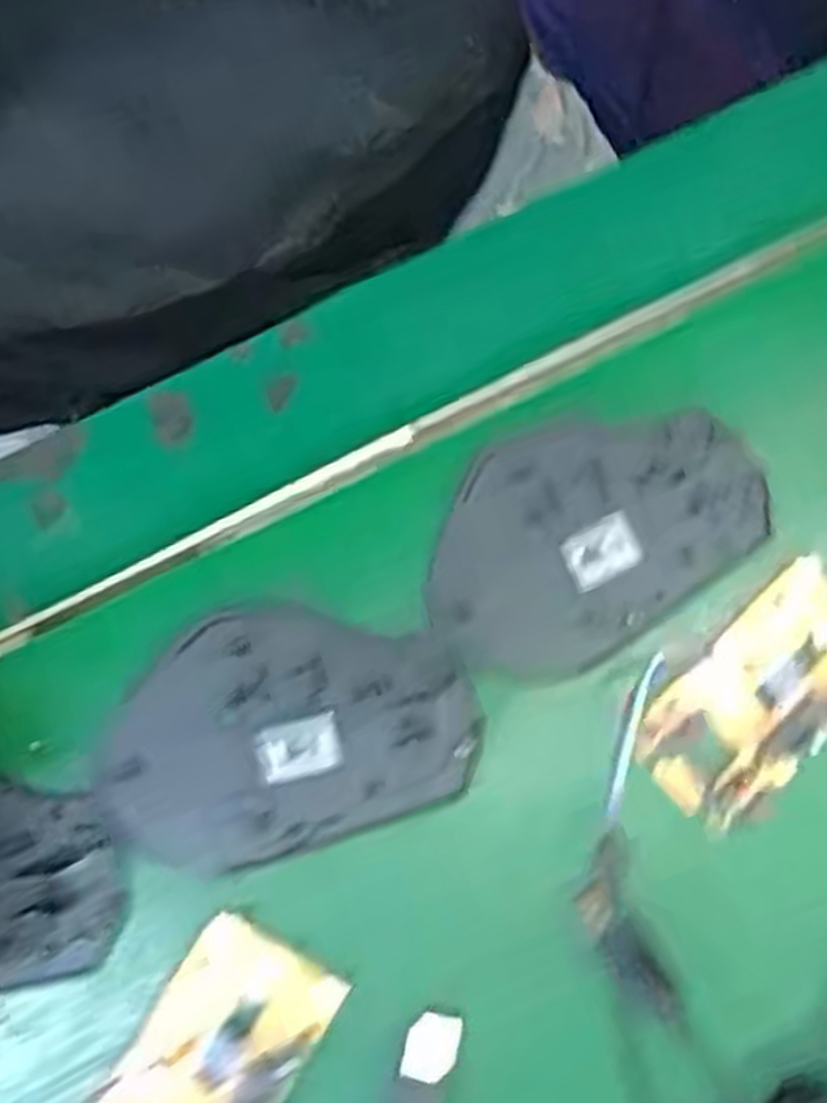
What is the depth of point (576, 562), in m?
0.345
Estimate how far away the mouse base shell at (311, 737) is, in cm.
33.4
